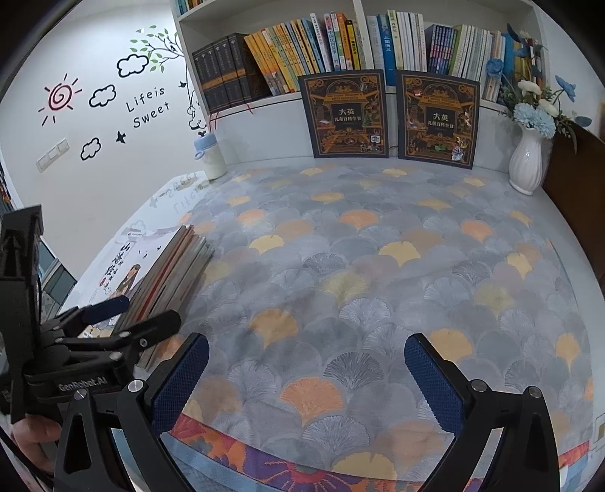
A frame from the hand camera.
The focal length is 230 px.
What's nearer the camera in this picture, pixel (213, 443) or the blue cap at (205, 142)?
pixel (213, 443)

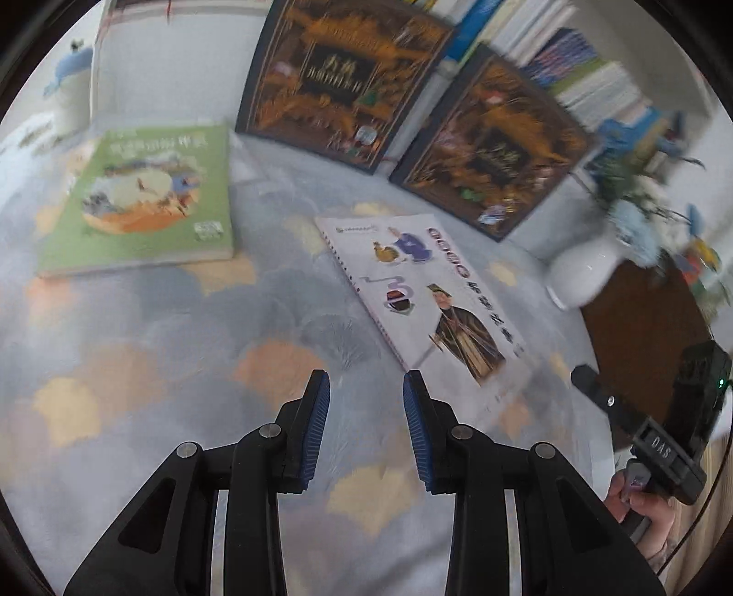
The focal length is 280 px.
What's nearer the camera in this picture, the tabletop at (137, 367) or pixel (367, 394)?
the tabletop at (137, 367)

